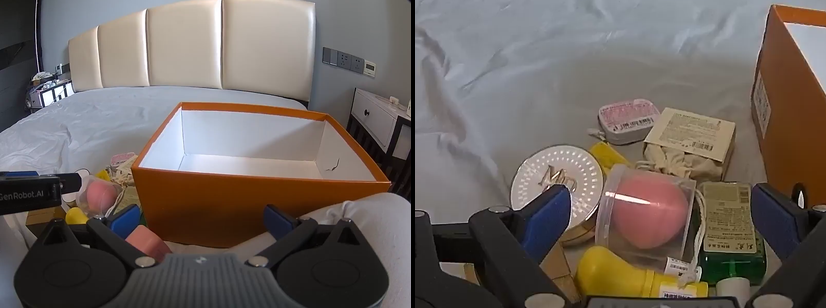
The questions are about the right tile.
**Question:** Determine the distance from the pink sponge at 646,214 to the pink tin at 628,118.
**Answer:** 14.1 centimeters

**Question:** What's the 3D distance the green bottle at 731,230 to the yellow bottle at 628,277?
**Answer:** 8.0 centimeters

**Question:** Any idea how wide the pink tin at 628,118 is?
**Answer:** 5.7 centimeters

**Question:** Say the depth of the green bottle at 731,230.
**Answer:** 25.4 centimeters

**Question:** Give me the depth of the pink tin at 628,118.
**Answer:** 37.1 centimeters

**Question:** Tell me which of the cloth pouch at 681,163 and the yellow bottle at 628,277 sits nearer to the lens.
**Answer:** the yellow bottle

